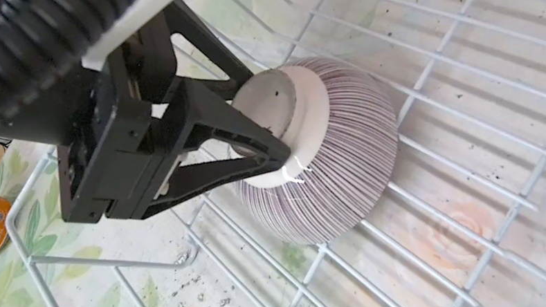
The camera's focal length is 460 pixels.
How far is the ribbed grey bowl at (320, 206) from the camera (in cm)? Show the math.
Physical span ≈ 9.8 cm
Edge pixels: (287, 240), (361, 72)
Apparent span = √((361 − 287)² + (240 − 72)²) = 184 px
Depth = focal length × physical span / apparent span = 460 × 9.8 / 184 = 24.5 cm
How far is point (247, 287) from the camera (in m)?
0.33
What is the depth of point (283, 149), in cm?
23.7
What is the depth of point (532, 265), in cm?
23.4
